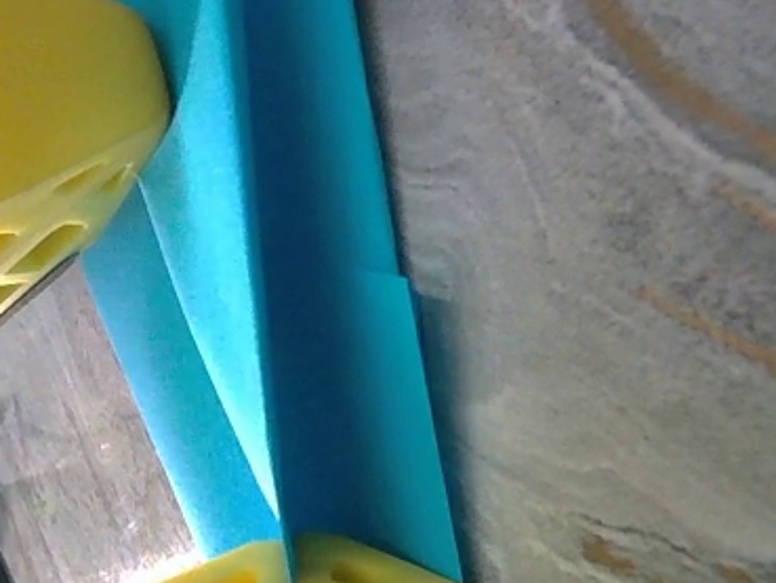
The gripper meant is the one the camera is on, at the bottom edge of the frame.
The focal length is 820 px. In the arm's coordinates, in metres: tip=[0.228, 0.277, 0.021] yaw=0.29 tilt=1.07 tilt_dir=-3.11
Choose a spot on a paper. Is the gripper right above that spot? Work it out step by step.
Paper: pixel (314, 203)
Going straight down, the gripper lands at: (359, 554)
Gap right in the picture ≈ 0.000 m
Gap up in the picture ≈ 0.043 m
Picture right, in the arm's axes = (cos(yaw), sin(yaw)) = (cos(0.29), sin(0.29)) = (0.958, 0.286)
Picture up, in the arm's axes = (-sin(yaw), cos(yaw)) = (-0.286, 0.958)
Move = gap right × picture right + gap up × picture up = 0.000 × (0.958, 0.286) + 0.043 × (-0.286, 0.958) = (-0.012, 0.041) m
Goal = tip + move = (0.228, 0.277) + (-0.012, 0.041) = (0.216, 0.318) m
Length of the move = √((-0.012)² + 0.041²) = 0.043 m
Lined up (within 0.02 m)? 0.043 ≥ 0.02, so no
